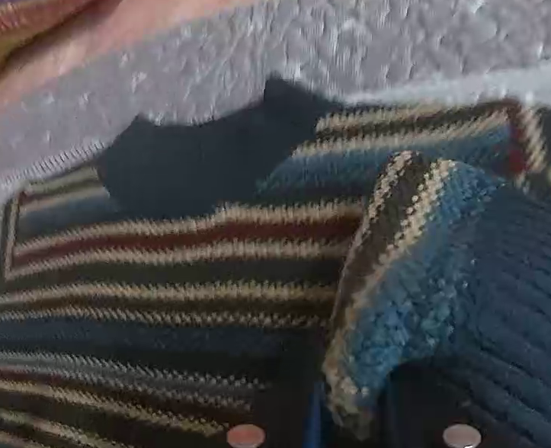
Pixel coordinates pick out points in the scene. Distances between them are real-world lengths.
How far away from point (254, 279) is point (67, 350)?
150 millimetres

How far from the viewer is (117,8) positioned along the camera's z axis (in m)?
0.579

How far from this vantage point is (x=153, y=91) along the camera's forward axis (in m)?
0.395

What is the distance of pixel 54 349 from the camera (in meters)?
0.293

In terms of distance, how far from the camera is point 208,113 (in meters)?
0.341

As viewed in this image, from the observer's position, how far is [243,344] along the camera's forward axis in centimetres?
22.5

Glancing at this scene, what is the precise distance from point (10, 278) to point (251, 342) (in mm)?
266

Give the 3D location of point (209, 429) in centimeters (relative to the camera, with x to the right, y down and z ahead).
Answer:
(-3.5, 9.9, 21.3)

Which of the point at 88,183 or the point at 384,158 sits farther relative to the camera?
the point at 88,183

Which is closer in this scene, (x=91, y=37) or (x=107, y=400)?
(x=107, y=400)

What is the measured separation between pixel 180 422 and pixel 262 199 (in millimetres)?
129

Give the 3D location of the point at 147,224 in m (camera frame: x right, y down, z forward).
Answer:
(-0.085, 0.000, 0.301)

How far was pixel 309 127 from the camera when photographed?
26.7cm

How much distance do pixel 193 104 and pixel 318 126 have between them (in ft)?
0.437

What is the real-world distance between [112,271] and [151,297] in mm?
46

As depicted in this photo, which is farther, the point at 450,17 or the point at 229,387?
the point at 450,17

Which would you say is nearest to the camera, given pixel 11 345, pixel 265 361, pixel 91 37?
pixel 265 361

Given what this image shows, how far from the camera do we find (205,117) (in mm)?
340

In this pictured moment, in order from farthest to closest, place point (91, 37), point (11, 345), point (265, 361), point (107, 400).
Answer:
point (91, 37)
point (11, 345)
point (107, 400)
point (265, 361)

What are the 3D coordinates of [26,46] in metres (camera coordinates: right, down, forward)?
(-0.476, -0.325, 0.741)

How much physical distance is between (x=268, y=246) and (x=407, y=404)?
0.529 ft

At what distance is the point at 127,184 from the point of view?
329 millimetres

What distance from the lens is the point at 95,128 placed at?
41.4 centimetres
